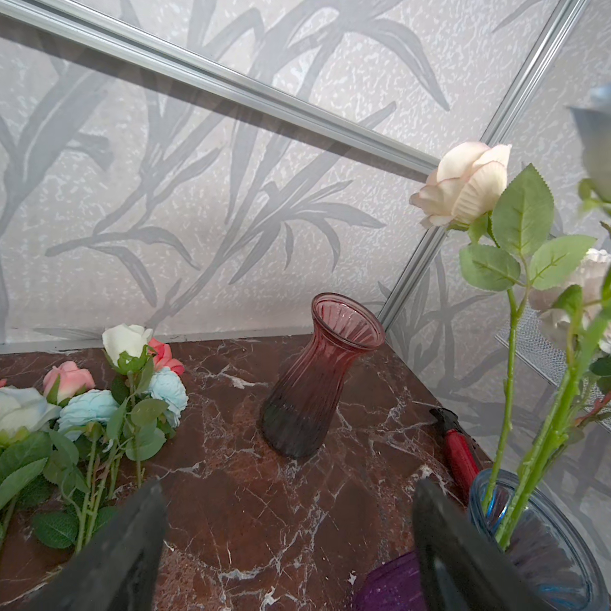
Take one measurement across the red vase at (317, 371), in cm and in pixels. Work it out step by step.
True span ≈ 22.2 cm
Edges: (272, 446), (358, 303)
Span in pixels = √((358 - 272)² + (446 - 303)²) = 167 px
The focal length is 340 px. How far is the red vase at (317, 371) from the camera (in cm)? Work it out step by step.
Distance = focal length × true span / span in pixels = 340 × 22.2 / 167 = 45.2 cm
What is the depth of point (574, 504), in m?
0.616
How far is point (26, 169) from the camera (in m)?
0.397
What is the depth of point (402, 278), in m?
0.882
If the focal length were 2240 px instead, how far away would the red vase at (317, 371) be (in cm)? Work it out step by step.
Distance = focal length × true span / span in pixels = 2240 × 22.2 / 167 = 297.8 cm
